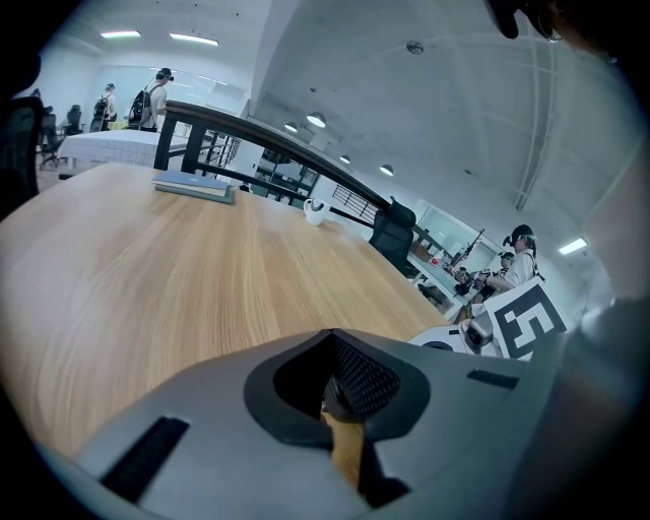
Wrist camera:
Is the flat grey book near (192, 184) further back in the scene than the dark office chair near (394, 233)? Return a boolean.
False
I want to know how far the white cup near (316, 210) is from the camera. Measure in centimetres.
~55.5 cm
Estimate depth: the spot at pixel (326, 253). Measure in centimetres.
~42.7 cm
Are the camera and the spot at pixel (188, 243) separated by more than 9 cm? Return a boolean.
True
